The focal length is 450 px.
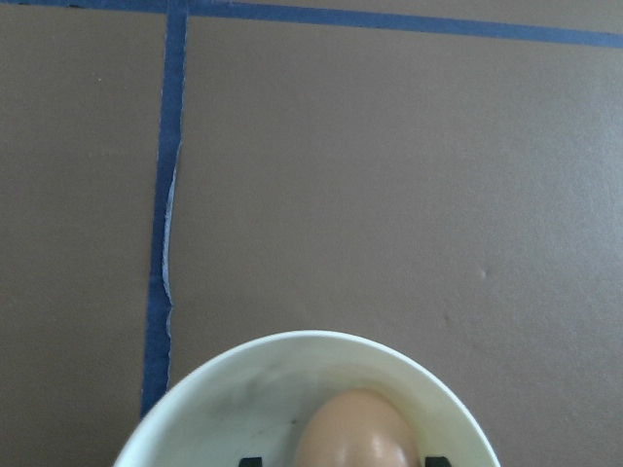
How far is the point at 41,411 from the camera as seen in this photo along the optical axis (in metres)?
0.167

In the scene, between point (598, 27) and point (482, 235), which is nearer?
point (482, 235)

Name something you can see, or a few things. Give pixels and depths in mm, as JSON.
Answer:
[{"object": "egg", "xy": [352, 434], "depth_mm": 155}]

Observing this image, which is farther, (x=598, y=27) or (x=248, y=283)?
(x=598, y=27)

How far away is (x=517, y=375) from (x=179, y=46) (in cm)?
21.7

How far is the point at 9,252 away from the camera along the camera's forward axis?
0.595ft

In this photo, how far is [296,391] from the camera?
0.171m

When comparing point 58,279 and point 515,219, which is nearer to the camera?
point 58,279

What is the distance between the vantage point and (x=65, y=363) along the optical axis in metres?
0.173

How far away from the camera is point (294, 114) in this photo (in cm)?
21.7

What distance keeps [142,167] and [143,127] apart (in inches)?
0.77

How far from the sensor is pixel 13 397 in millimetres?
167

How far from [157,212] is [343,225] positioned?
81 mm

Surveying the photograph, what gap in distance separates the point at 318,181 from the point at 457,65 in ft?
0.334

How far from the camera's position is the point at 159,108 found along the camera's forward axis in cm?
20.8

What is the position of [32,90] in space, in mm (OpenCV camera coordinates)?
(-125, -65, 201)

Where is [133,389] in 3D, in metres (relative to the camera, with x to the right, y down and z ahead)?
(-0.068, 0.059, 0.174)

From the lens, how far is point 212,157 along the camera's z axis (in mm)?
205
